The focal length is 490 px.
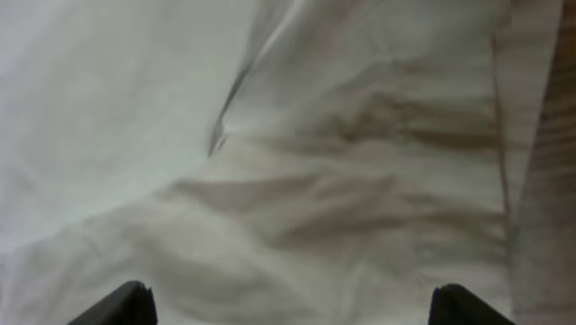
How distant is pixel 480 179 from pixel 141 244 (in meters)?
0.133

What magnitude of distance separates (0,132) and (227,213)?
0.087 meters

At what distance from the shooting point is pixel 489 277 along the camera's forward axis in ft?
0.501

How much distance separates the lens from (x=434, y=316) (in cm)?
9.5

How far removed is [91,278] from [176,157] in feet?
0.261

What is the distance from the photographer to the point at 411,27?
0.429 ft

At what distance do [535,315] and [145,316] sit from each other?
145 mm

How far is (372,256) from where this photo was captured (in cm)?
16.2

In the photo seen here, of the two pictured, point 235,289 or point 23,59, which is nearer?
point 23,59

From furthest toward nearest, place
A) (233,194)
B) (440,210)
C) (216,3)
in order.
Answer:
(233,194) → (440,210) → (216,3)

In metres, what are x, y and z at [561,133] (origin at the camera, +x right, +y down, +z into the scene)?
(0.079, -0.008, 0.140)

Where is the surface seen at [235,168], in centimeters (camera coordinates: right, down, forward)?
(-1.9, 0.2, 17.4)

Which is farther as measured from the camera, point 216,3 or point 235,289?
point 235,289

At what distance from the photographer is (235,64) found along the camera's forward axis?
0.142 metres

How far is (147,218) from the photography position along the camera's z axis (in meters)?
0.199

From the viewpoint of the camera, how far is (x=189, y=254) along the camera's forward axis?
0.193 m

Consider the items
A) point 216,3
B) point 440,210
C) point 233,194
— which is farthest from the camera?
point 233,194

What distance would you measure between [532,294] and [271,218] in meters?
0.095

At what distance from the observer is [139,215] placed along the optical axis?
0.199 meters

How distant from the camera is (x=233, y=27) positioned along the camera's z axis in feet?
0.445

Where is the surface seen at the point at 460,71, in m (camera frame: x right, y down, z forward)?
(0.048, -0.025, 0.135)
